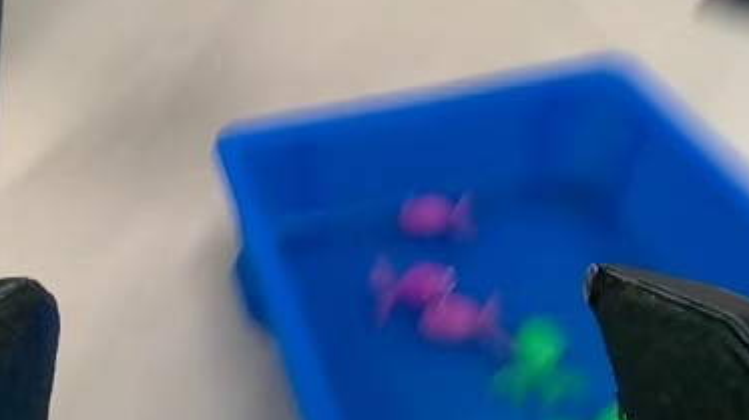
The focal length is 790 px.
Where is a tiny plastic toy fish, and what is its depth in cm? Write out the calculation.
Pixel: (537, 368)
Opposite edges: (513, 352), (582, 384)
Size in pixels = sqrt((582 - 513)^2 + (384 - 352)^2) = 76 px
Real size ≈ 2.7 cm
Distance from the camera = focal length * real size / size in pixels = 790 * 2.7 / 76 = 28.1 cm
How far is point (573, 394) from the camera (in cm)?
28.6
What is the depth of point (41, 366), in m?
0.090
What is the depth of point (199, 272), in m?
0.358
